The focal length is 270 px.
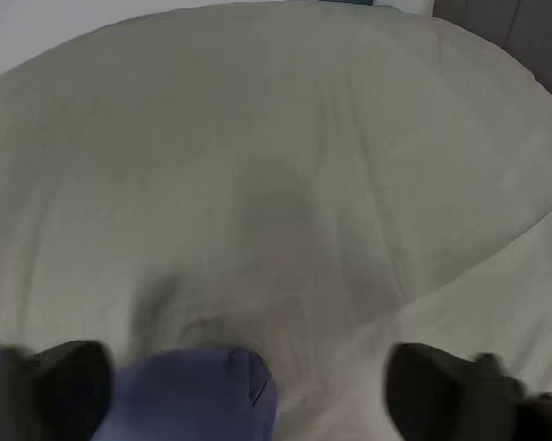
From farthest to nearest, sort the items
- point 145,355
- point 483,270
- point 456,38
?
1. point 456,38
2. point 483,270
3. point 145,355

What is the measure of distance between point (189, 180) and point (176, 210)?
2.6 cm

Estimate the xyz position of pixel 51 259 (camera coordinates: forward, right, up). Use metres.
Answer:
(0.141, -0.155, -0.028)

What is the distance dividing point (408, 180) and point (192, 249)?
0.16 m

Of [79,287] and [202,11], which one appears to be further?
[202,11]

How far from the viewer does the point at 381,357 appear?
124mm

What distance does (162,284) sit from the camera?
0.14 meters

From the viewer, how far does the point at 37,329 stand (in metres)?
0.12

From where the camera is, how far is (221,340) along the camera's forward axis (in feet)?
0.42

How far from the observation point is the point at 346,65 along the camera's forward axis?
283 mm

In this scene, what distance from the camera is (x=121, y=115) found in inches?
8.90

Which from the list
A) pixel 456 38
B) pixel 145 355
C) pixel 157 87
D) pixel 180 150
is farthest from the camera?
pixel 456 38

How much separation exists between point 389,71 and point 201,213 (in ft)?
0.93

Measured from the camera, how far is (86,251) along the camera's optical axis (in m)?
0.15

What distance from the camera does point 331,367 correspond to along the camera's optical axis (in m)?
0.12

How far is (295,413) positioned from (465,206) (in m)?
0.18

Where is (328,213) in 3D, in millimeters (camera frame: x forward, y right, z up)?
(168, 34, 4)

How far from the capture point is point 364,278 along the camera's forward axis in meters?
0.15

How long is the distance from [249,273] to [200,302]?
3.1 cm

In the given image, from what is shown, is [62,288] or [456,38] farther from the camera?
[456,38]

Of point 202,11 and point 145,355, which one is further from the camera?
point 202,11

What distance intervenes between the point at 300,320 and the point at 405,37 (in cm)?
50.2

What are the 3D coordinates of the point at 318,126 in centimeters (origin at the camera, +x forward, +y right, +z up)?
(21.5, 3.6, 7.9)
